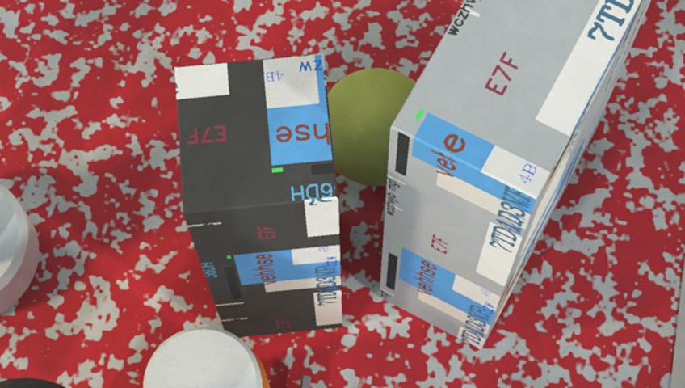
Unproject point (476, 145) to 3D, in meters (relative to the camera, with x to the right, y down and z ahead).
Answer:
(0.053, -0.019, 0.513)

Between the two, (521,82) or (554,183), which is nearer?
(521,82)

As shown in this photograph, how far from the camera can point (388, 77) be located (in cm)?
71.9

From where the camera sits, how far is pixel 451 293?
0.663 meters

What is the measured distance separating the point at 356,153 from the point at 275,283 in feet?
0.340

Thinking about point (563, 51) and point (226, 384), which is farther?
point (226, 384)

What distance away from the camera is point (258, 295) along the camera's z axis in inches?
25.89

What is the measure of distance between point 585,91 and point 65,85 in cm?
37.4

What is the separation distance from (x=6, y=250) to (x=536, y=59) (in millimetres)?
331

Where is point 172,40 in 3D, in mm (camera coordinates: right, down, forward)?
(-104, -94, 796)

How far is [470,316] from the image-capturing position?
2.232 ft

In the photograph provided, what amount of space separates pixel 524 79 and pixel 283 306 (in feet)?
0.706

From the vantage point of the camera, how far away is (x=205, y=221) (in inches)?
21.70

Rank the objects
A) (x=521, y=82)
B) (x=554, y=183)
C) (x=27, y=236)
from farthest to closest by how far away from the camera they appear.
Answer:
(x=27, y=236) > (x=554, y=183) > (x=521, y=82)

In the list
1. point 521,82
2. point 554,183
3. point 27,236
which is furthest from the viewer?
point 27,236

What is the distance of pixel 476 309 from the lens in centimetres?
66.5

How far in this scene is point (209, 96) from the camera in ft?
1.833

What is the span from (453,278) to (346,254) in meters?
0.118

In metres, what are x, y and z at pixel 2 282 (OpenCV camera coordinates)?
(-0.184, 0.048, 0.707)

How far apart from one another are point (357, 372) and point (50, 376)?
17.0 cm

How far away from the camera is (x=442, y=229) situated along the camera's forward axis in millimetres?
589

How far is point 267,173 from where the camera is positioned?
0.546 m

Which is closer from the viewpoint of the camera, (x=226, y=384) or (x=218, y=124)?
(x=218, y=124)
